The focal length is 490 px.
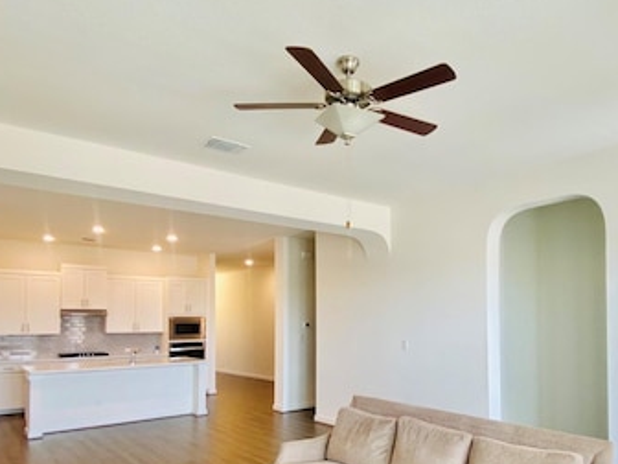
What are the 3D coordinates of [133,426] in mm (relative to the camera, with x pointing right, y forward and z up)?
(-2330, 6534, -2644)

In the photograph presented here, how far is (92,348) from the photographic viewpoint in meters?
8.95

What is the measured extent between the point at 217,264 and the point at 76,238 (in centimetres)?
383

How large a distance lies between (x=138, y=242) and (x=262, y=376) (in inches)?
182

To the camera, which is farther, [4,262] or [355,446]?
[4,262]

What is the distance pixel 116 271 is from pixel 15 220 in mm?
2549

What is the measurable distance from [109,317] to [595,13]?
847 cm

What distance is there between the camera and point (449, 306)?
512 cm

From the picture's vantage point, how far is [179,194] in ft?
15.1

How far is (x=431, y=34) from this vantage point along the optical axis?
2.59 meters

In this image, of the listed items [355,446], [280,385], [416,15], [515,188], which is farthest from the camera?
[280,385]

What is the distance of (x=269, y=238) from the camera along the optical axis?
8.42 metres

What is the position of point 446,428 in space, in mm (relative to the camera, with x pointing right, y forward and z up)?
(867, 2869, -1237)

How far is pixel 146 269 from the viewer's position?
9690 mm

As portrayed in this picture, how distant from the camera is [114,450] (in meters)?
5.33

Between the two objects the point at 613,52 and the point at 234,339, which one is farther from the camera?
the point at 234,339

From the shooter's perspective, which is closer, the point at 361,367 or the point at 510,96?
the point at 510,96

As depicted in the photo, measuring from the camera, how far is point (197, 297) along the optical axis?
974cm

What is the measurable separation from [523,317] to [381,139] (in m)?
2.79

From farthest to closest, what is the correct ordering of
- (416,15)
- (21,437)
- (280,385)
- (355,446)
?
1. (280,385)
2. (21,437)
3. (355,446)
4. (416,15)

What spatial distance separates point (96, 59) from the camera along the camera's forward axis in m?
3.01

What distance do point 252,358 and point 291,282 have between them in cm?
452

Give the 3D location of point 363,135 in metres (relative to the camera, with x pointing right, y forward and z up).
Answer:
(0.44, 3.92, 0.70)
